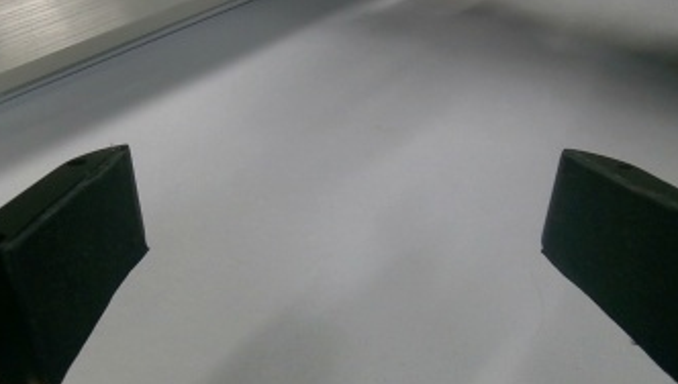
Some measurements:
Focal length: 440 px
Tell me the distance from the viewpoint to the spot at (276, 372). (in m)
Looks like 0.137 m.
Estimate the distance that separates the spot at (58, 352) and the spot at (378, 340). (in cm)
Estimated: 10.0 cm.
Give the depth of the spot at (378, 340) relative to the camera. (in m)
Depth: 0.146 m.
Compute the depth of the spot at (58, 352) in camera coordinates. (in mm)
Somewhere near 67 mm.
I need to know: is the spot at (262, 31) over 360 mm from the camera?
no
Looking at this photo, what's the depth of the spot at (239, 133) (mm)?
Somewhere near 199 mm.
